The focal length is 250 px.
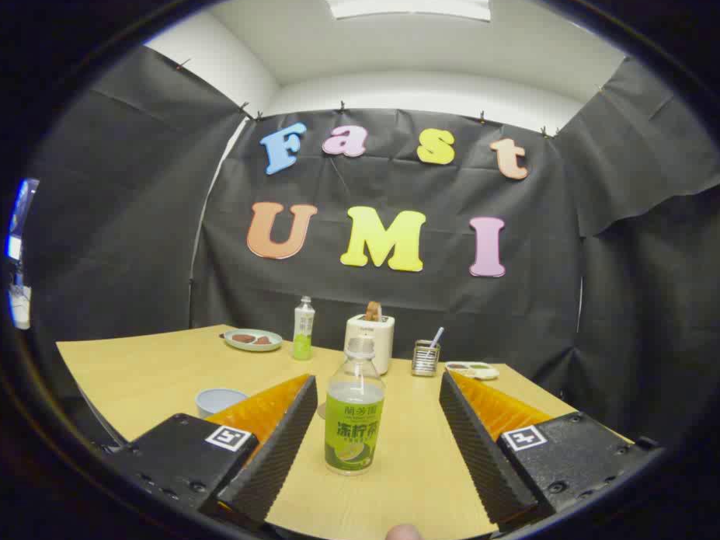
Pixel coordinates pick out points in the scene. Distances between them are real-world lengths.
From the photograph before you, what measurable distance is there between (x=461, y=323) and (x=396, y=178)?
2.533 feet

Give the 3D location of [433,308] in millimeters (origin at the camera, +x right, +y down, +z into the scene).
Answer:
(287, 174, 939)

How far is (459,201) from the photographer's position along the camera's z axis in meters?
0.99

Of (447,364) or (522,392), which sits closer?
(522,392)

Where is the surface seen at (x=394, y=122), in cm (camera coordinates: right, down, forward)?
(16.5, -90.9, 110.5)

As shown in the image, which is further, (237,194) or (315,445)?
(237,194)

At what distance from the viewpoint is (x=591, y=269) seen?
0.64 metres

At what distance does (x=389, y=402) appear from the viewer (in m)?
0.43

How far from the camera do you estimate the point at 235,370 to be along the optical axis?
0.49 metres

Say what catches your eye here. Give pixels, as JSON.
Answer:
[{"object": "white toaster", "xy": [371, 339]}, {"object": "metal mesh holder", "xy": [426, 358]}, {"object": "wooden table", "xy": [133, 371]}, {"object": "green plate", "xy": [254, 339]}, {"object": "clear bottle", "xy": [355, 416]}, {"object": "pale blue cup", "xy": [218, 399]}]

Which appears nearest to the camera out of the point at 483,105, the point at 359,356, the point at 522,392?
the point at 359,356

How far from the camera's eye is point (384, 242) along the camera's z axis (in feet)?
3.35

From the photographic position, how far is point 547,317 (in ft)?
2.48

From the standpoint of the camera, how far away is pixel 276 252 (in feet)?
3.52

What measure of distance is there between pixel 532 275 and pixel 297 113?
161.3 cm

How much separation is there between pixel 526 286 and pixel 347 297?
0.73 m

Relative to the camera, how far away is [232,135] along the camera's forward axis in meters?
1.18

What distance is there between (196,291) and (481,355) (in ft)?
4.55
